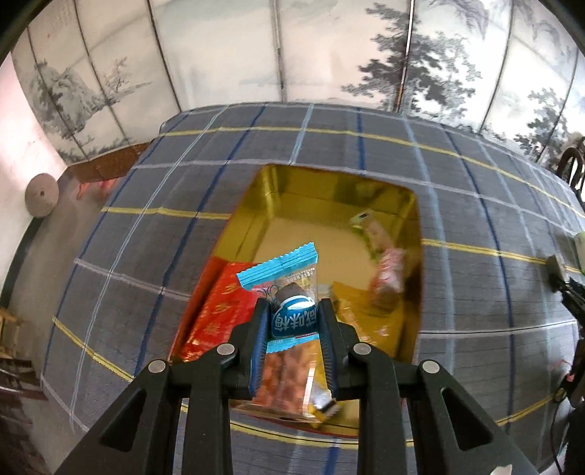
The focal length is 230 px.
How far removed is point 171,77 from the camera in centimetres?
74.6

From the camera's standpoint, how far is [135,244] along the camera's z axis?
0.265 m

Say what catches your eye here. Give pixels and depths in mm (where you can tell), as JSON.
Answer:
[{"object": "open toffee tin", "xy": [415, 224], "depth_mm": 206}, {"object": "red packet", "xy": [219, 314], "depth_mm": 169}, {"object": "blue-and-clear candy packet", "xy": [286, 288]}, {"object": "orange snack bag", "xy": [284, 370], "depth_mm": 126}]

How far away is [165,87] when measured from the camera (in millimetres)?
787

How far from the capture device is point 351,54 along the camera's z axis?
0.653m

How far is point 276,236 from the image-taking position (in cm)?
25.6

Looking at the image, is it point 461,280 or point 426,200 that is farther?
point 426,200

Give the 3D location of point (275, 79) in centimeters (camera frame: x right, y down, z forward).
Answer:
(-7.4, -66.8, 80.8)

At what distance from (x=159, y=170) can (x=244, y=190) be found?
0.192m

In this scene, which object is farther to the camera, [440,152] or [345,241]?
[440,152]

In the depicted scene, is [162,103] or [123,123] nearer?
[162,103]

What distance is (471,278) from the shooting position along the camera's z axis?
208 mm

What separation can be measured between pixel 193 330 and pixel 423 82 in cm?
104.7

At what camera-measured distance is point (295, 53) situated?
2.291 feet

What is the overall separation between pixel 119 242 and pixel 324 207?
0.967 ft

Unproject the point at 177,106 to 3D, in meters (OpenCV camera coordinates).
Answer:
(-0.551, -0.638, 0.882)

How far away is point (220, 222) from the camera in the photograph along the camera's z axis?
0.274 m

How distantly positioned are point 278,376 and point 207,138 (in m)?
0.418
